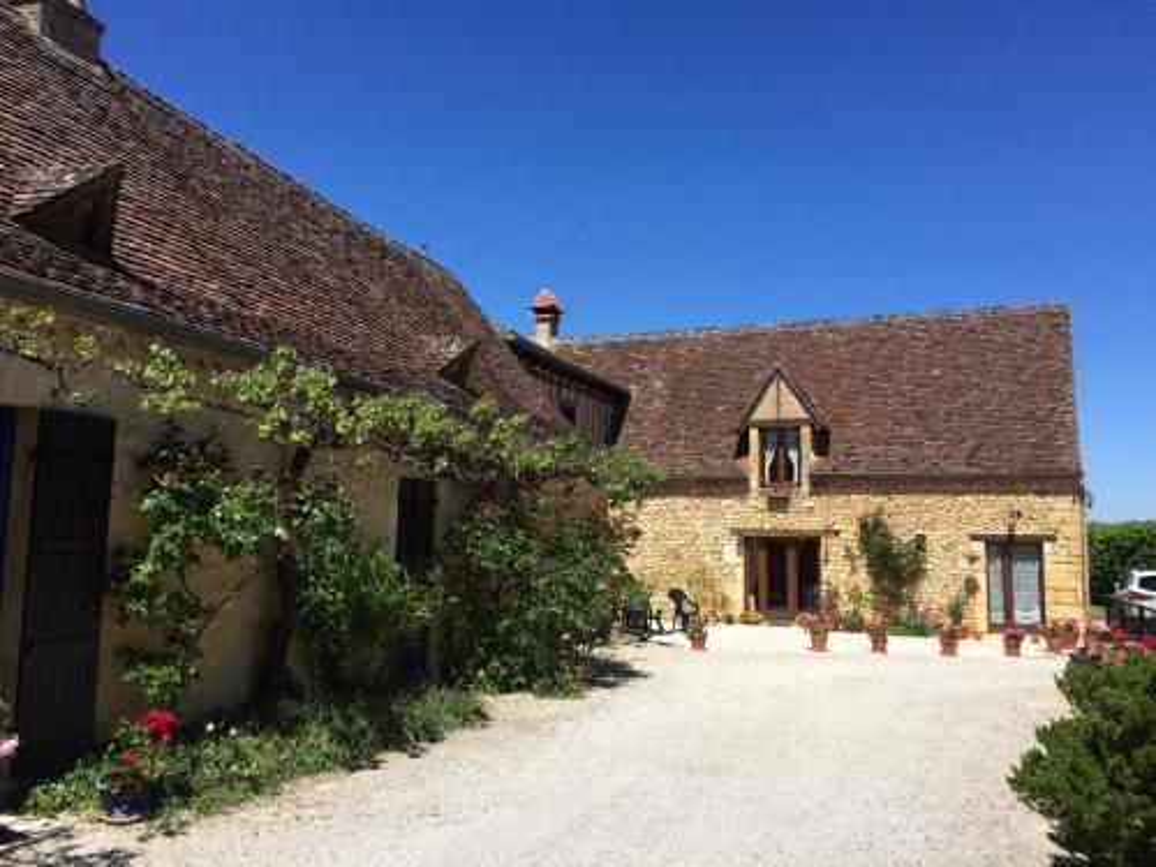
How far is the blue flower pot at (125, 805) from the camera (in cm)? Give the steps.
Opposite edges: (98, 801), (147, 801)
Real size ~ 28.8 cm
Size in pixels = 147 - 98 = 49 px
Focal length ~ 920 px
Depth = focal length * real size / size in pixels = 920 * 28.8 / 49 = 540.7 cm
